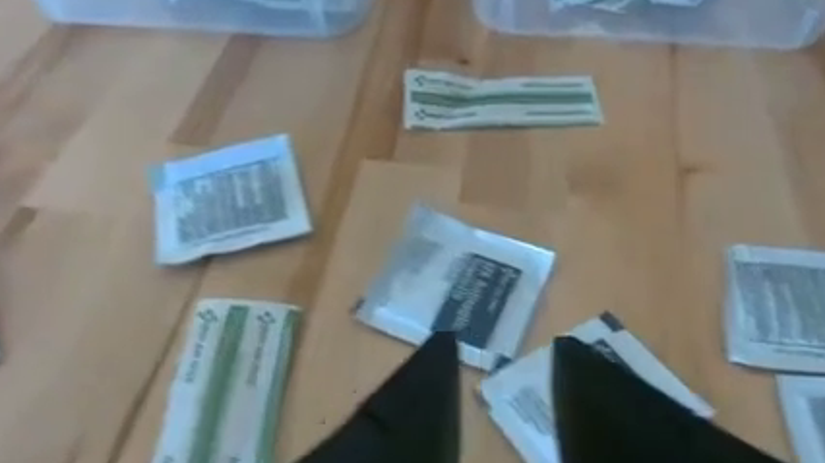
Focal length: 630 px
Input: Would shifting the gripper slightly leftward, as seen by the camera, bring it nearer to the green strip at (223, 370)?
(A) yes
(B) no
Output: (A)
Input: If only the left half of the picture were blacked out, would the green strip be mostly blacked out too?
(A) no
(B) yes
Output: (B)
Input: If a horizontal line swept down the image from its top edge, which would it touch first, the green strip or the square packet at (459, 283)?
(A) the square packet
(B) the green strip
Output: (A)
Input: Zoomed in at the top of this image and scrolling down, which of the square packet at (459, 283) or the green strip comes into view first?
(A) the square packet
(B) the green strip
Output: (A)
